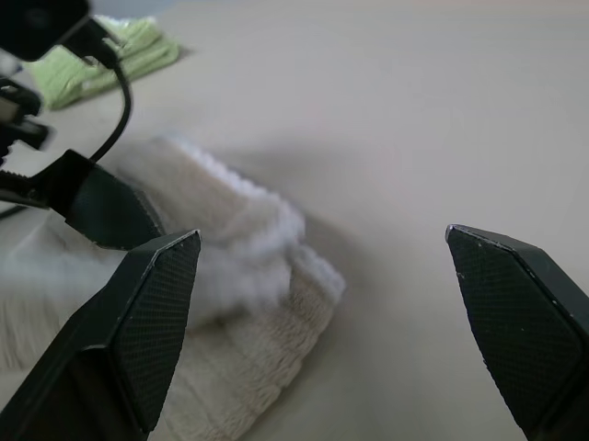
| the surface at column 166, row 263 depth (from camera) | 7.8 cm |
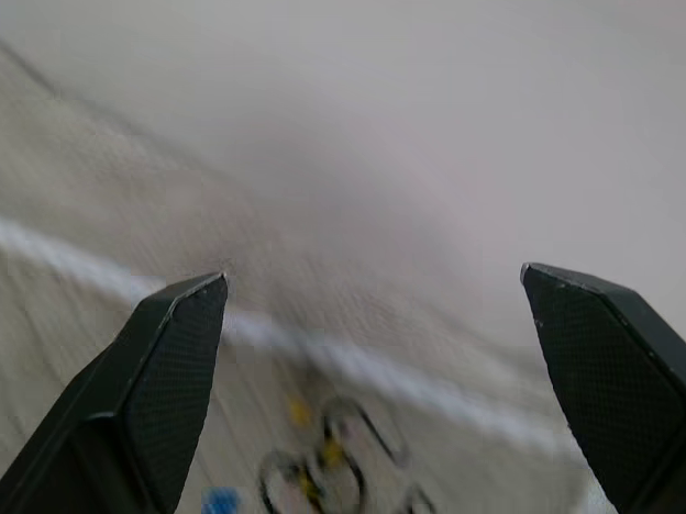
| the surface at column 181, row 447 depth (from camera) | 7.3 cm |
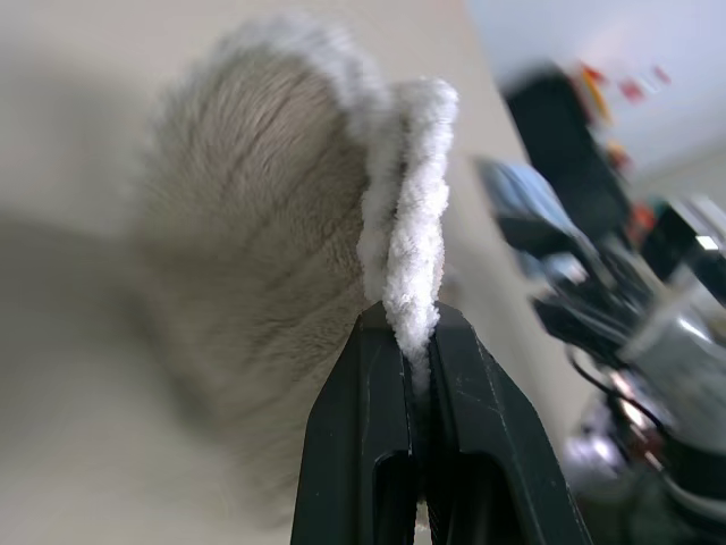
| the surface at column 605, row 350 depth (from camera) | 28.0 cm |
